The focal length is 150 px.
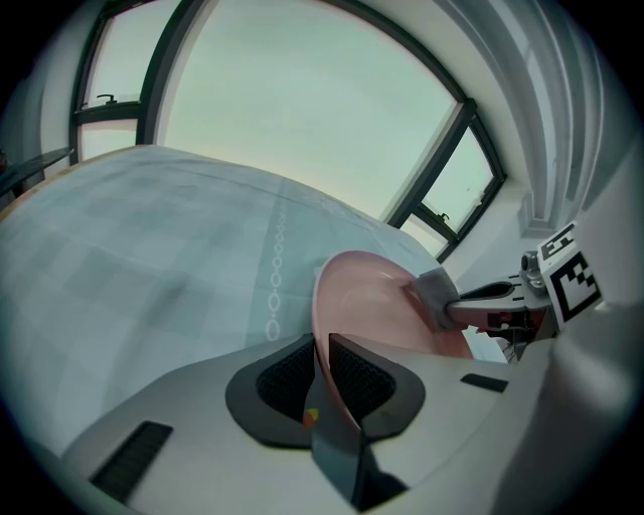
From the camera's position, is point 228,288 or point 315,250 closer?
point 228,288

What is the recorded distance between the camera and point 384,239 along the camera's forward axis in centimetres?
45.4

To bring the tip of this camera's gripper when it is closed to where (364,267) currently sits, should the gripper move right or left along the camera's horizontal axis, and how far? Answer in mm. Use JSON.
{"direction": "right", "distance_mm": 54}

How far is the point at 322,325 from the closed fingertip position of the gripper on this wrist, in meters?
0.03

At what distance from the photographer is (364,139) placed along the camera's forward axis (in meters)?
0.70

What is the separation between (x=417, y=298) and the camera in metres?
0.22

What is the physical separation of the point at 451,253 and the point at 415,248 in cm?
115.5

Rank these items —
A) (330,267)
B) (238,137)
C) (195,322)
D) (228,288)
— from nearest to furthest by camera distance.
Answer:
(195,322)
(228,288)
(330,267)
(238,137)

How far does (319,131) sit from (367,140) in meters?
0.27

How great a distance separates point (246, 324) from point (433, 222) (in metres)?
1.42

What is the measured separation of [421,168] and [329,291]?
1124mm

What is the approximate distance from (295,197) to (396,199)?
2.868 ft

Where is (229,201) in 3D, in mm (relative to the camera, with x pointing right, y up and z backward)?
(-161, 97, -233)

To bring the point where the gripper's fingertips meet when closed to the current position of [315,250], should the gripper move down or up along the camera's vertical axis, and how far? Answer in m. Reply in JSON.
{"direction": "up", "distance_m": 0.063}

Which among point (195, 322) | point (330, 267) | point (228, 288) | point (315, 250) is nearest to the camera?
point (195, 322)

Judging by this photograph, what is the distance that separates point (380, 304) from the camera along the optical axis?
18.6cm

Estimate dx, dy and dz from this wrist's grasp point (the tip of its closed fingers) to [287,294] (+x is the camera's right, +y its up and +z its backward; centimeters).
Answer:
(-4.3, 1.6, -4.0)

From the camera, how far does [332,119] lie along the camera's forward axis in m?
0.62

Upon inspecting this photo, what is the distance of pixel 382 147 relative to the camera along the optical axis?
740 mm

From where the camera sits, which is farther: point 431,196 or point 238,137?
point 431,196

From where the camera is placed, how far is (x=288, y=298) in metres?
0.15

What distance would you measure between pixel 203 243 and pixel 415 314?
0.955 feet

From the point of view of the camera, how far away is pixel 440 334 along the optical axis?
173mm

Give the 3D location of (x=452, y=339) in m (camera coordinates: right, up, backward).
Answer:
(0.183, -0.116, -0.160)

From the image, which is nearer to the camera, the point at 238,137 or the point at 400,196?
the point at 238,137

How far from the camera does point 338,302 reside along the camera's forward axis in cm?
15.7

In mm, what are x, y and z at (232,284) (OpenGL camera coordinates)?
(-83, -25, -129)
